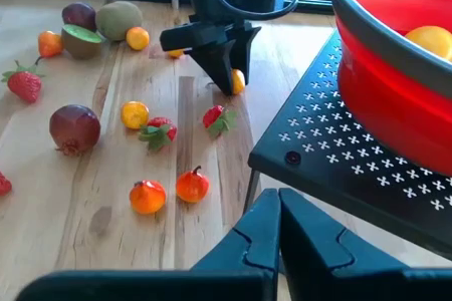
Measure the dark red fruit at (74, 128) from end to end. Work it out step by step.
True span ≈ 5.0 cm
Endpoints: (74, 104), (74, 155)
Apparent span = 155 - 104 = 51 px
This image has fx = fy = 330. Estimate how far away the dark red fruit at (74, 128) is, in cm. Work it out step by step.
Distance from the camera = focal length * true span / apparent span = 330 * 5.0 / 51 = 32.4 cm
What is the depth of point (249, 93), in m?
0.446
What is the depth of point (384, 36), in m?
0.141
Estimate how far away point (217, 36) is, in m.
0.354
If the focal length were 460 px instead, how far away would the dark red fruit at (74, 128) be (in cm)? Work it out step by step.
Distance from the camera = focal length * true span / apparent span = 460 * 5.0 / 51 = 45.1 cm
